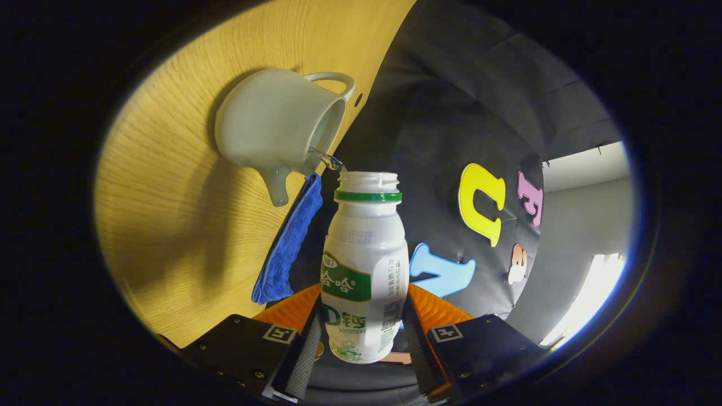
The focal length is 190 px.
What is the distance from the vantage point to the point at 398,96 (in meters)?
0.541

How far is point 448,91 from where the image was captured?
53.1 cm

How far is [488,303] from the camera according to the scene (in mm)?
569

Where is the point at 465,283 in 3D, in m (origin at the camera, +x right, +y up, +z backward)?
(0.379, -0.320, -0.531)

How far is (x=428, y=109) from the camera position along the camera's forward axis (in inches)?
22.00

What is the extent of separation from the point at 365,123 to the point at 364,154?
139 millimetres

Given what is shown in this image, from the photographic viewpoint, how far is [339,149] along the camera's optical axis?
0.558 m

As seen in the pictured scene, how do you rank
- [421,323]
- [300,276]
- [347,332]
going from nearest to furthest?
[421,323] → [347,332] → [300,276]

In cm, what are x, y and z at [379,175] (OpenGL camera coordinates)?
(0.9, 1.9, -9.1)

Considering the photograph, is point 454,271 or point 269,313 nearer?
point 269,313

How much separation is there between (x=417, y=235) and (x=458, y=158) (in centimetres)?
39.1

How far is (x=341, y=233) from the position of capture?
0.313ft

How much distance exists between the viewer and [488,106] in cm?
55.0

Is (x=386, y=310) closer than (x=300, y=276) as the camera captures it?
Yes

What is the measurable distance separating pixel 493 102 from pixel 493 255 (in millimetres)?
803

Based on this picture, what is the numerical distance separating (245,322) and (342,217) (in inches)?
3.50

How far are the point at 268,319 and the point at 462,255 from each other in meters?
0.632

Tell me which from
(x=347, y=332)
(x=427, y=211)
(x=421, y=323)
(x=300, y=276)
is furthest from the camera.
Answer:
(x=427, y=211)

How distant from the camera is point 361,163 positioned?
21.83 inches

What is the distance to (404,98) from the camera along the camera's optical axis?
21.46 inches

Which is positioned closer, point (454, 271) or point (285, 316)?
point (285, 316)

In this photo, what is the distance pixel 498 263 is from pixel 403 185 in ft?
1.986

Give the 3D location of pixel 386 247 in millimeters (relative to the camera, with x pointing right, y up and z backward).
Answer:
(12, -24, -91)
